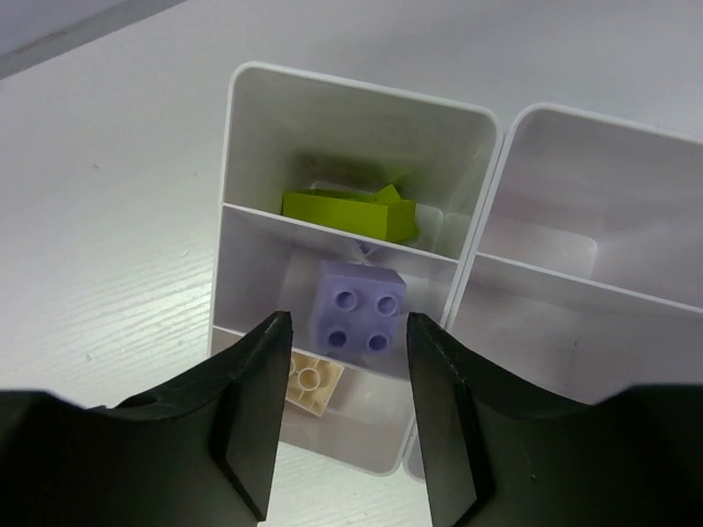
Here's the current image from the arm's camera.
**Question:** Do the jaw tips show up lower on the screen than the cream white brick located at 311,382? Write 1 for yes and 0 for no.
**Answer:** 0

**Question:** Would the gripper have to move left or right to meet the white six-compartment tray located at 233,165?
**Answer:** left

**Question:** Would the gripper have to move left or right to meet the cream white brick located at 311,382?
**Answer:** left

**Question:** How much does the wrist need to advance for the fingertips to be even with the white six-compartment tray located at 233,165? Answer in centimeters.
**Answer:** 5

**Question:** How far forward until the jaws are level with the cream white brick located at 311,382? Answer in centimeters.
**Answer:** 3

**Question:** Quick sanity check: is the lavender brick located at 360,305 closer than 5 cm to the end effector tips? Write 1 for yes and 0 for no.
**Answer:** 1

